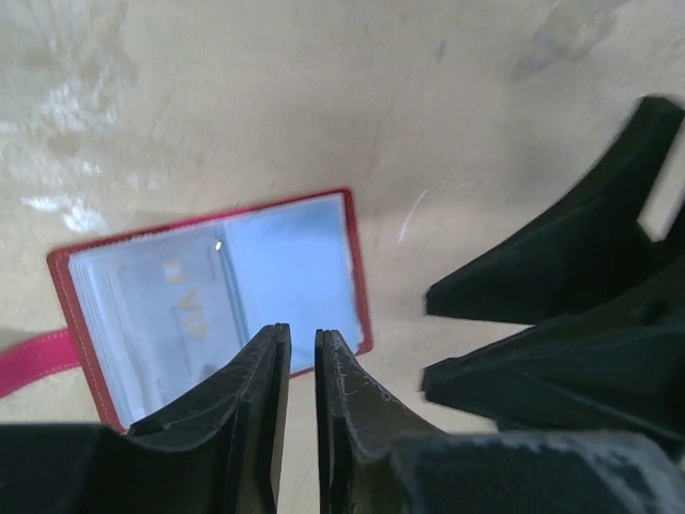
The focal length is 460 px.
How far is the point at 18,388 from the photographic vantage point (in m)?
0.213

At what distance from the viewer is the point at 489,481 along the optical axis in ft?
0.102

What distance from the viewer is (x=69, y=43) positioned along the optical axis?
0.203m

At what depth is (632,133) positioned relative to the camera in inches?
7.00

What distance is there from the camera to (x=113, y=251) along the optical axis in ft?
0.741

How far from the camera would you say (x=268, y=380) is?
0.097 metres

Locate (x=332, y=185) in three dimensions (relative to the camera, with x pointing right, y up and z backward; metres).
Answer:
(-0.006, 0.040, -0.263)

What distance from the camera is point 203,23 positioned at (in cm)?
22.2

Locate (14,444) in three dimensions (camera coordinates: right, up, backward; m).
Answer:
(-0.023, -0.013, -0.031)

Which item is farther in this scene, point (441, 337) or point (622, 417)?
point (441, 337)

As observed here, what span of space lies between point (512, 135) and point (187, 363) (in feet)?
0.802

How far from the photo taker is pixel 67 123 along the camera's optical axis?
20.9 centimetres

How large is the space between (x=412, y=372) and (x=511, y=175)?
146 millimetres

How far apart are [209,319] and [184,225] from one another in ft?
0.176

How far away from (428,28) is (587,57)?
0.403 feet

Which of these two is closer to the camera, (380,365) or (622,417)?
(622,417)

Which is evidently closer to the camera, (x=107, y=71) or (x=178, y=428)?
(x=178, y=428)

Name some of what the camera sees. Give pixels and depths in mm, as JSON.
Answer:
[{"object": "pale grey credit card", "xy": [158, 305], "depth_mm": 239}, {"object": "blue card", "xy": [293, 262], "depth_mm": 261}]
